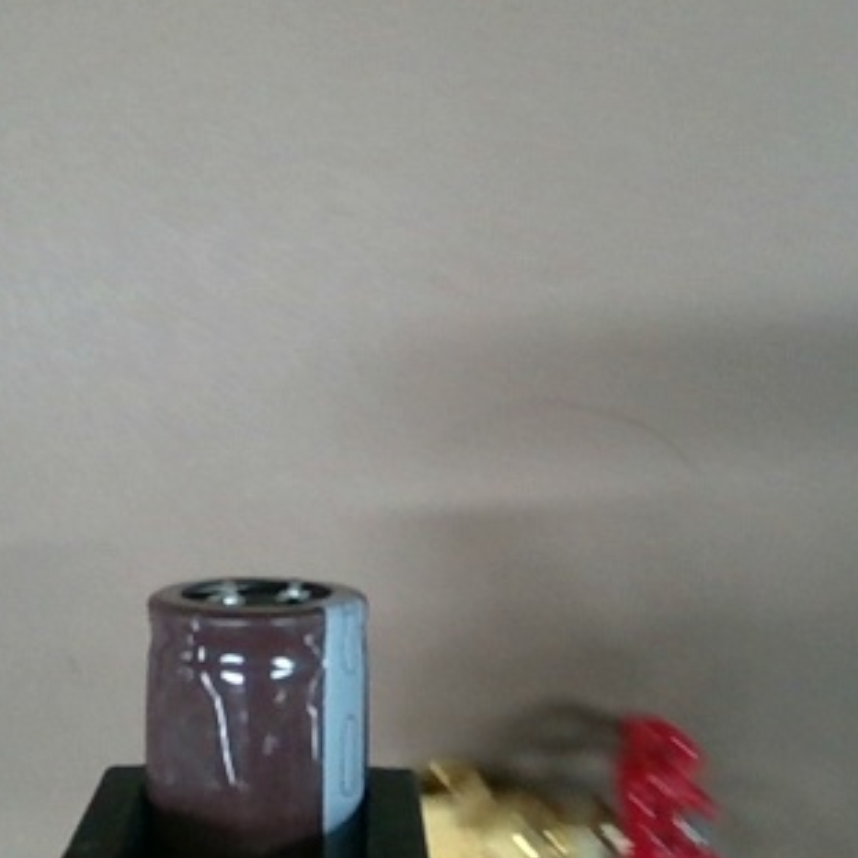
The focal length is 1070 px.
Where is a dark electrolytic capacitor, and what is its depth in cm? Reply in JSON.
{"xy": [255, 751], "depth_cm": 13.6}
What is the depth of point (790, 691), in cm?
26.0
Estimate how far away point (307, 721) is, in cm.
13.7
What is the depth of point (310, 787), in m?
0.138
